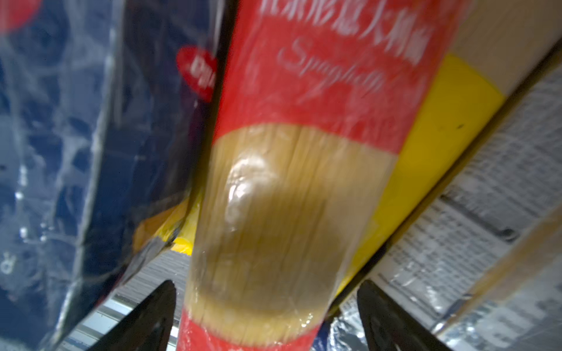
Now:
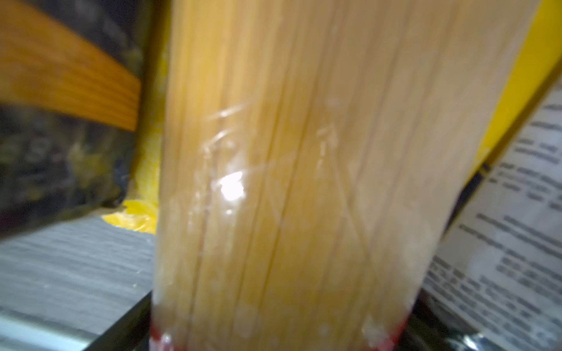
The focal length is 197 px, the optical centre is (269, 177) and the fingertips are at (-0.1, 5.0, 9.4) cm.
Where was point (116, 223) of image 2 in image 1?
[173, 250]
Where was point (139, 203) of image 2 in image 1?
[181, 239]
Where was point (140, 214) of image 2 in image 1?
[184, 246]
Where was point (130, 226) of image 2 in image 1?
[178, 250]
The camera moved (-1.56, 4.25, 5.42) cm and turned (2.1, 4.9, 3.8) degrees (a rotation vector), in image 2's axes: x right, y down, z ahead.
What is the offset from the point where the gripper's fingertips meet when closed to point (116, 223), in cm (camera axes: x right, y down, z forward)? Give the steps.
Match in image 1: (173, 250)
Lens distortion: small, but non-square pixels can throw off triangulation
Estimated depth ≈ 8.7 cm
Right of the camera = (x − centre x) × depth ÷ focal length = (116 − 269) × 8.7 ÷ 197 = -6.8 cm
Down from the camera = (y − centre y) × depth ÷ focal length = (223 − 177) × 8.7 ÷ 197 = 2.0 cm
Offset = (right, down, depth) − fingertips = (-6.8, 2.0, 8.7) − (-0.1, 5.0, 9.4) = (-6.7, -3.0, -0.7) cm
Is that point where the fingertips would close? no
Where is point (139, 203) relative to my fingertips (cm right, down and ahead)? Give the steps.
Match in image 1: (181, 239)
Lens distortion: small, but non-square pixels can throw off triangulation
Estimated depth ≈ 7.6 cm
Right of the camera = (x − centre x) × depth ÷ focal length = (139 − 269) × 7.6 ÷ 197 = -5.0 cm
Down from the camera = (y − centre y) × depth ÷ focal length = (203 − 177) × 7.6 ÷ 197 = 1.0 cm
Offset = (right, down, depth) − fingertips = (-5.0, 1.0, 7.6) − (-0.1, 5.0, 9.4) = (-4.9, -4.0, -1.8) cm
Is that point where the fingertips would close? no
